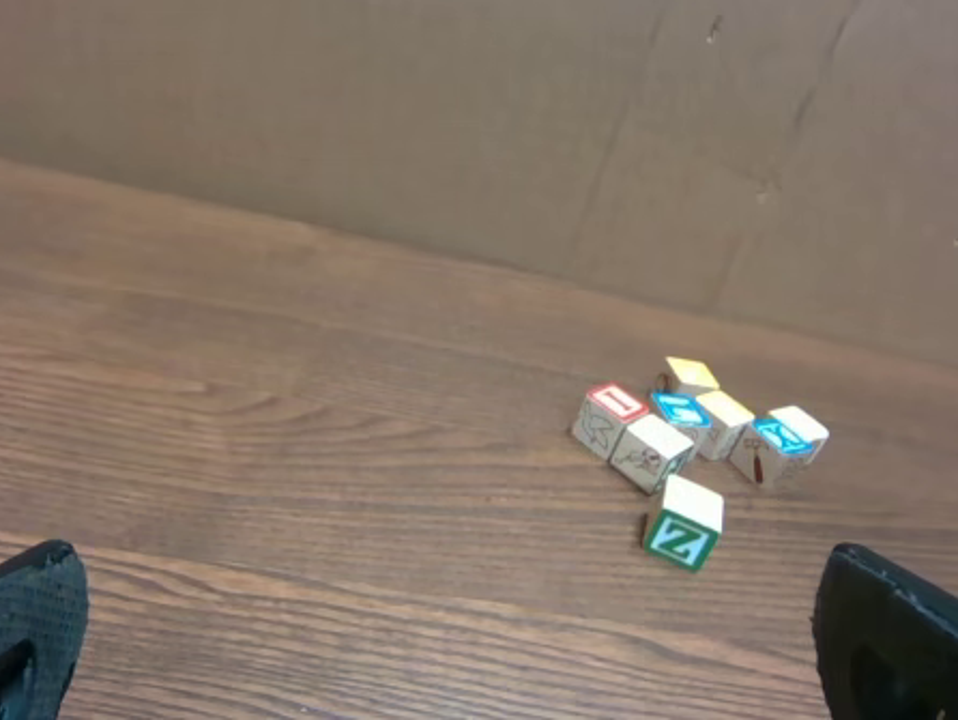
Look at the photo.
Q: Please find the distance between the dog block at [613, 407] and the gripper's fingertips. Use cm. Tell me briefly.
A: 33.6 cm away.
Q: Is the pale block at [649, 454] located on the left relative to the gripper in this image?
A: No
Q: What forward distance along the gripper's axis separates the fingertips from the pale block at [649, 454]? Use cm. Tell me briefly.
A: Roughly 25.3 cm ahead of the tips.
